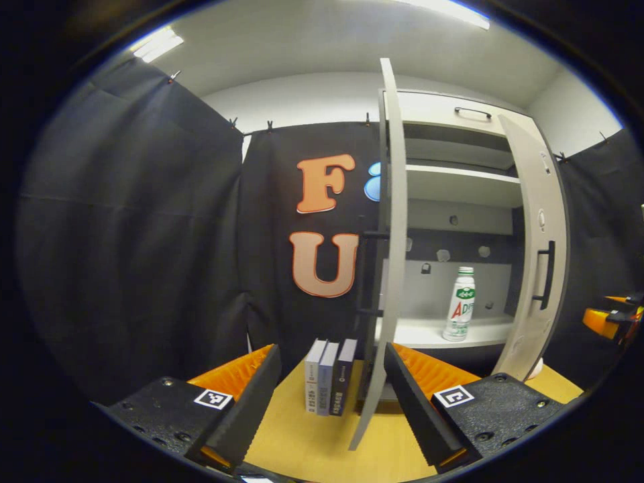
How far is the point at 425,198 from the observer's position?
2.158 feet

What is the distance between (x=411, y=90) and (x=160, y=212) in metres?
0.919

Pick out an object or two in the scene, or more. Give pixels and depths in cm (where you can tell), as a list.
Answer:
- white bottle (459, 303): 38.4 cm
- wooden table (308, 443)

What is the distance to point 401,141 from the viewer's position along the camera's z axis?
19.5 cm

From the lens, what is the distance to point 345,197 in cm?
87.2

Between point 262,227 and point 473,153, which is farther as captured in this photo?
point 262,227

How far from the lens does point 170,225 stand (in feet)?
1.994

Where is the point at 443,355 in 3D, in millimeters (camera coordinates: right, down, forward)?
(416, 450, 557)

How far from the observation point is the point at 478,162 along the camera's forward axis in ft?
1.839

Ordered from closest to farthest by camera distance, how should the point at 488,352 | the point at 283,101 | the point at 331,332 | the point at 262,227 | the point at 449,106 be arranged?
the point at 449,106 < the point at 488,352 < the point at 331,332 < the point at 262,227 < the point at 283,101

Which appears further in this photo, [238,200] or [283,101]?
[283,101]

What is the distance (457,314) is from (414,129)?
55.7 cm

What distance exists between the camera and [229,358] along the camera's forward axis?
738 millimetres

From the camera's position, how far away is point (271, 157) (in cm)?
102.0

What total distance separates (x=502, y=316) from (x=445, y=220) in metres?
0.453

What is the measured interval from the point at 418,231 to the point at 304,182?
0.556 metres

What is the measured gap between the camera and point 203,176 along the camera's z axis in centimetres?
76.4

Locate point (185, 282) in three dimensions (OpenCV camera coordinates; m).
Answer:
(-0.491, 0.161, 0.645)
